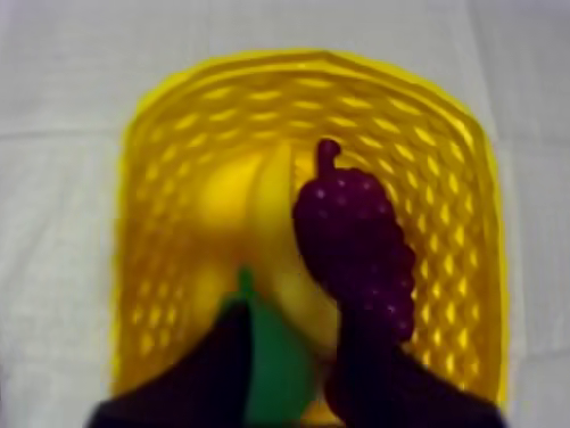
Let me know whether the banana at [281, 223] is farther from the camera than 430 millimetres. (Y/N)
N

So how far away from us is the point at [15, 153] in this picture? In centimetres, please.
28.7 centimetres

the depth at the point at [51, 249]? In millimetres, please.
275 millimetres

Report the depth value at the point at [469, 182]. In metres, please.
0.224 metres

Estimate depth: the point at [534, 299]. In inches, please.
11.5 inches

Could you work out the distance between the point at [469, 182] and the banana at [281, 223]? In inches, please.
4.3 inches

